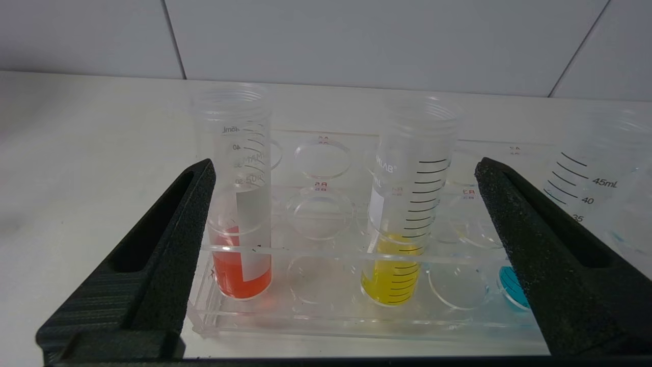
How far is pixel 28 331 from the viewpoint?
0.180m

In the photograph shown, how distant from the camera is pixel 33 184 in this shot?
24.8cm

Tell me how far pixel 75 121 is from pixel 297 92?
0.208 metres

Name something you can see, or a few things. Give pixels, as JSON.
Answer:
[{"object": "red-liquid tube", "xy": [239, 225]}, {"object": "blue tube", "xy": [509, 285]}, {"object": "clear tube rack", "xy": [326, 321]}, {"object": "yellow tube", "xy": [402, 244]}]

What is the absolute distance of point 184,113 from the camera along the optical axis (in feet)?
1.025

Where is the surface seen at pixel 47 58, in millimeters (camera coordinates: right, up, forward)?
(-287, 128, 339)

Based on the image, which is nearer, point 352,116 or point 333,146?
point 333,146

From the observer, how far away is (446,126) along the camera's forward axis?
0.308 m

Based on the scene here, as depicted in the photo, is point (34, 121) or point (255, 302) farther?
point (34, 121)

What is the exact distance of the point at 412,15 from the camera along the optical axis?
0.303 meters

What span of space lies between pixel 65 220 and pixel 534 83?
45.2 cm

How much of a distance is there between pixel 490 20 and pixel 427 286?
257 mm

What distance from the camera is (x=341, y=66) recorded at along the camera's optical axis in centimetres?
34.3

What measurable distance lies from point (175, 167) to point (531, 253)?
0.828ft

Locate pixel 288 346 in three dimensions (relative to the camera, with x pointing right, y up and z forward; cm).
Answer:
(-1.9, -9.1, 18.0)

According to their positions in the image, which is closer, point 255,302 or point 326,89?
point 255,302

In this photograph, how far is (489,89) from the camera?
36.2 cm

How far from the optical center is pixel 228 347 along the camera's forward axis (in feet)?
0.587
